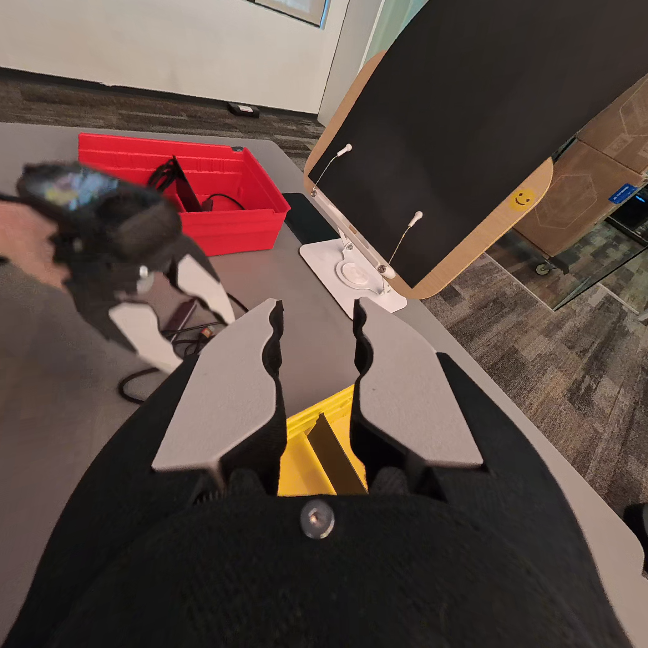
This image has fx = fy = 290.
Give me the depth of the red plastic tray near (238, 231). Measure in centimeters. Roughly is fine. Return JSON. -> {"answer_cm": 50}
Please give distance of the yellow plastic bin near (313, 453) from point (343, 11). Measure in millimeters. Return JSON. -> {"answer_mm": 3858}
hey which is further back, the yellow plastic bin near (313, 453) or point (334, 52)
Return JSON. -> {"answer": "point (334, 52)"}
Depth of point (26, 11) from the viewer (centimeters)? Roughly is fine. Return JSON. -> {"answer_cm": 169}
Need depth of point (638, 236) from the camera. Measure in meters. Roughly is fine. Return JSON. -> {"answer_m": 4.73}
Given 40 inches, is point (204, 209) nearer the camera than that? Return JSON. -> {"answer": true}
